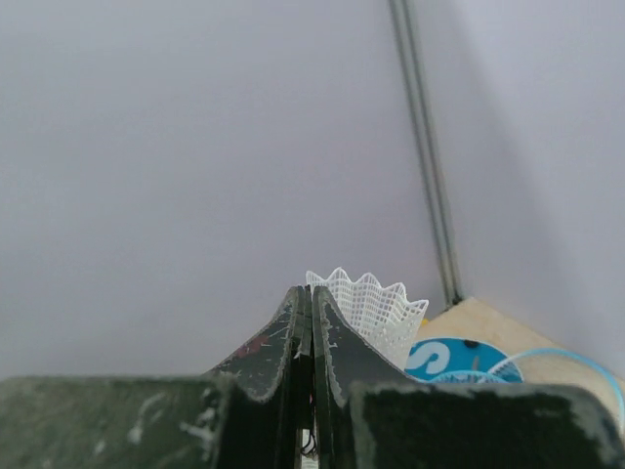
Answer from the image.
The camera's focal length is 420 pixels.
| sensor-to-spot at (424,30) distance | 28 inches |
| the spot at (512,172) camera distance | 27 inches |
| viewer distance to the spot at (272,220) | 29 inches |
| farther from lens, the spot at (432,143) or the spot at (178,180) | The spot at (432,143) |
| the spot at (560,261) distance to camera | 26 inches |
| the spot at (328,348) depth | 4 inches |
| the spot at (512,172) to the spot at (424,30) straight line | 11 inches |
